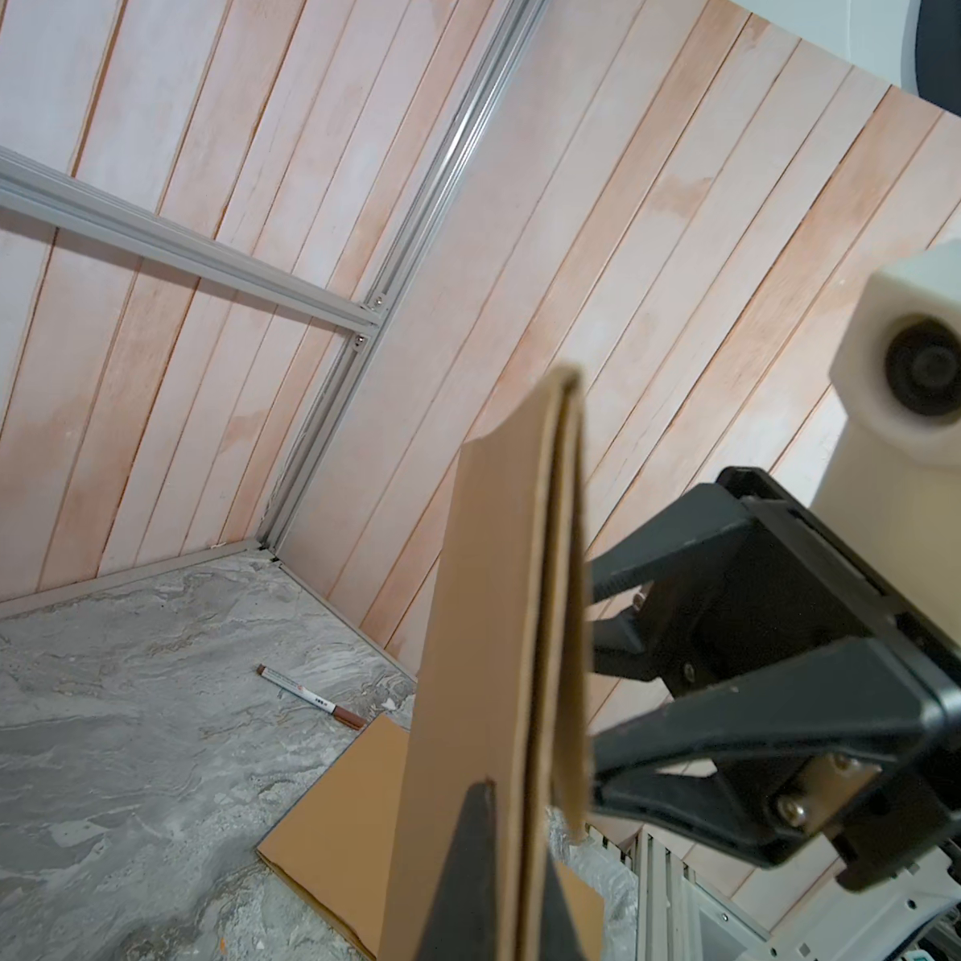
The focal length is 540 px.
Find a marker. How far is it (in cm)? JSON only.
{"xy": [278, 678], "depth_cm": 63.2}
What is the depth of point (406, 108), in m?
0.665
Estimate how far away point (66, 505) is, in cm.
55.8
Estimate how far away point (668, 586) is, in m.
0.160
